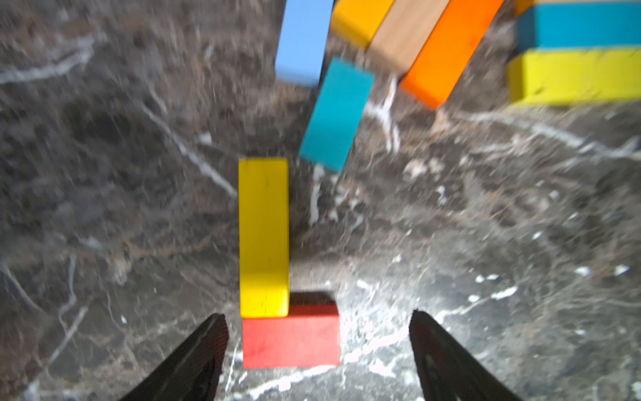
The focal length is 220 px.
In the wrist camera image, the vertical offset of the teal block @ (336, 115) from the gripper's pointing line is 6.6 centimetres up.
Measured along the approach axis, the fingertips are short of the yellow block @ (263, 236) by 5.0 centimetres.
You point straight at the yellow block @ (263, 236) after moving 3.1 centimetres to the left and 0.5 centimetres up.
The along-axis distance from the fingertips to the red block @ (291, 341) works out to 2.2 centimetres.
Straight-line range from the fingertips to the light blue block @ (303, 38): 14.8 centimetres.
